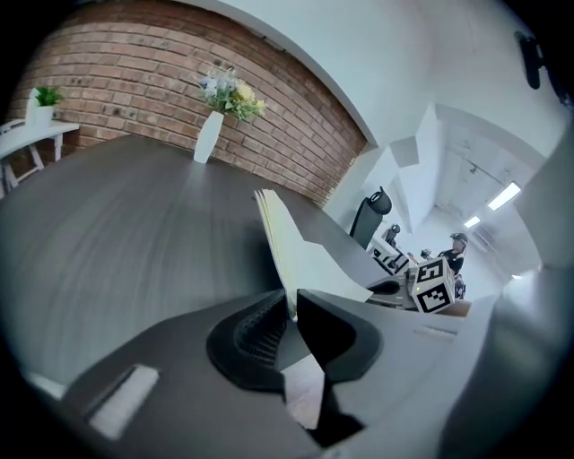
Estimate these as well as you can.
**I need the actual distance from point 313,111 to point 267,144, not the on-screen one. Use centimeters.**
34.5 cm

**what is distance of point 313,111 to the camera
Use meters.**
0.641 m

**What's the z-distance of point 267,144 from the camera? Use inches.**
26.5 in

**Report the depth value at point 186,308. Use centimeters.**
10.8 cm

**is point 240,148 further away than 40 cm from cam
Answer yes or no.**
Yes

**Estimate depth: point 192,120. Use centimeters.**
43.8 cm

